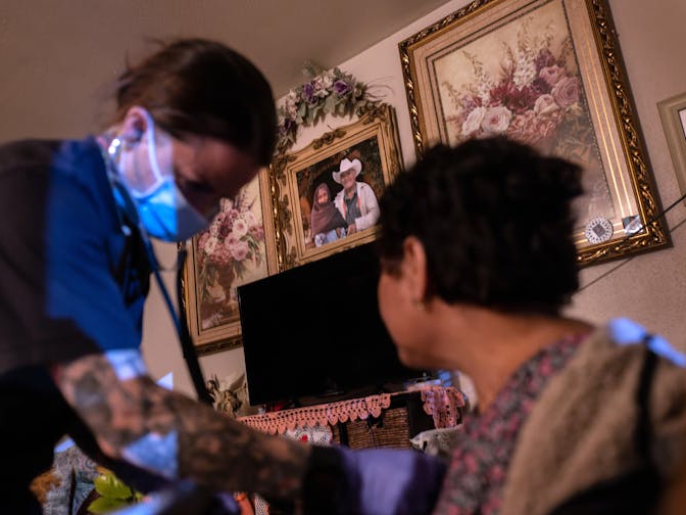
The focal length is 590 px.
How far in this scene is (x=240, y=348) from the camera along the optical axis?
3.22 m

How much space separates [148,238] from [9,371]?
13.9 inches

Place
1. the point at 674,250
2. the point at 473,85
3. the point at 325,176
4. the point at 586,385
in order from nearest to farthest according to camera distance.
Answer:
the point at 586,385 < the point at 674,250 < the point at 473,85 < the point at 325,176

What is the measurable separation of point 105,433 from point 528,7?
2.44m

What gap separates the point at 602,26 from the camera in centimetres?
227

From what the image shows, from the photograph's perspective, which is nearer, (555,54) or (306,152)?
(555,54)

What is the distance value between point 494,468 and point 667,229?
178cm

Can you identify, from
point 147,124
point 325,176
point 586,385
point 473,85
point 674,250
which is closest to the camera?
point 586,385

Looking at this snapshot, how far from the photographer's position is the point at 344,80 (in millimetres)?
2990

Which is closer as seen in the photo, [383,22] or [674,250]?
[674,250]

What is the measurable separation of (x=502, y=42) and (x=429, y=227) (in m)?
2.06

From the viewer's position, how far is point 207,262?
3529 mm

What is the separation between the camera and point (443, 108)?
2.65 m

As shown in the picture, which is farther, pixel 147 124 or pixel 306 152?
pixel 306 152

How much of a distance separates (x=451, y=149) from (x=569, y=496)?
48cm

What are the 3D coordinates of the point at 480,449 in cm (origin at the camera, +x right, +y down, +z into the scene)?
(15, 20, 63)

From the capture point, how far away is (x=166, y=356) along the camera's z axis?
3635 millimetres

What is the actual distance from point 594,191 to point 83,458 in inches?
101

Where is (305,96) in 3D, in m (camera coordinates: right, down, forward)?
(-0.20, -0.85, 3.13)

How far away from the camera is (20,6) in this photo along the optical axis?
2.53 metres

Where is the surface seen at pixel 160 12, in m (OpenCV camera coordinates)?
(-0.84, -1.12, 2.69)

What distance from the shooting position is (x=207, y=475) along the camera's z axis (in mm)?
686

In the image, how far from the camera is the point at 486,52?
258cm
